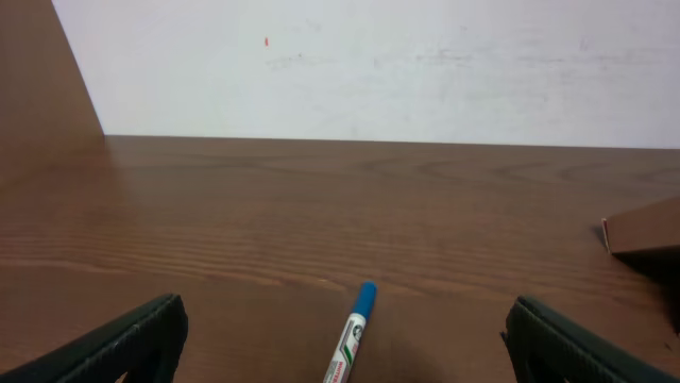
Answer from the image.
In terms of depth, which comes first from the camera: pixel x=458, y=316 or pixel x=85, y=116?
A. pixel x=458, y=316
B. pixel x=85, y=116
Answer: A
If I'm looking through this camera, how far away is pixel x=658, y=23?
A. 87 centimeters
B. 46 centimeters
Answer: B
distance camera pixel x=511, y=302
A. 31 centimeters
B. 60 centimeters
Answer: A
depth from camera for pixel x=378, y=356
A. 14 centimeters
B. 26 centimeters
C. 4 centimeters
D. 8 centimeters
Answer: B
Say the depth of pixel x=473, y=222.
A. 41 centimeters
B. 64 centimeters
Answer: A
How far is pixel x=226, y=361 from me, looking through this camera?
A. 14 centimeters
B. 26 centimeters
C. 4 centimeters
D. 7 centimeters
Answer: B
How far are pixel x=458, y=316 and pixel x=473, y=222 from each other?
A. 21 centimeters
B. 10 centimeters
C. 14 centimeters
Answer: C
